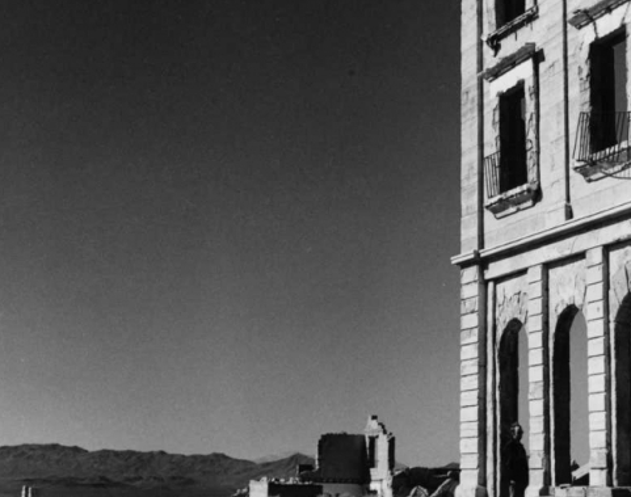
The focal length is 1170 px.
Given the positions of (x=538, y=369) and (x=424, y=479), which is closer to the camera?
(x=538, y=369)

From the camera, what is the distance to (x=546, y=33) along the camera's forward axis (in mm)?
19426

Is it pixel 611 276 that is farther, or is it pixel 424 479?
pixel 424 479

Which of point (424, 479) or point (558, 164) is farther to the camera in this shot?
point (424, 479)

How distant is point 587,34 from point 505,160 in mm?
3154

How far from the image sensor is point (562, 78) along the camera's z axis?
1879 cm

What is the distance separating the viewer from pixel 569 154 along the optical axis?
60.2 ft

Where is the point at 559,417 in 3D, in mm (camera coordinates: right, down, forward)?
(3889, 2695, 18577)

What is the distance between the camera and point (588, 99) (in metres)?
18.0

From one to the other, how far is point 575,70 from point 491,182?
9.72 ft

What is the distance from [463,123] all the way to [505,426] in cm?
569

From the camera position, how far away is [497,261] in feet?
67.4

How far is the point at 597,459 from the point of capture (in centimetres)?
1674

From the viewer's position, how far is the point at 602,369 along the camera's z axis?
16864 mm

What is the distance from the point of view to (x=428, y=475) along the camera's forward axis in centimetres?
3343

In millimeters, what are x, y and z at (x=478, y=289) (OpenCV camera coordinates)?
(2920, 729, 20869)

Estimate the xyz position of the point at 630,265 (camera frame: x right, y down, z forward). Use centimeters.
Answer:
(454, 25, 1669)

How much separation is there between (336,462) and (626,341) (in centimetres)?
2394

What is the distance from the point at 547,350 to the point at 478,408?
2.19 metres

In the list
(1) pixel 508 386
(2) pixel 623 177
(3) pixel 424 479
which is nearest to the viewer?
(2) pixel 623 177

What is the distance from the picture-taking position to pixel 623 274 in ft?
55.1

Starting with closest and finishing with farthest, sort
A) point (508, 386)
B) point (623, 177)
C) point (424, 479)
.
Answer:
1. point (623, 177)
2. point (508, 386)
3. point (424, 479)

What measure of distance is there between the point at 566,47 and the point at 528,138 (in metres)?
1.75
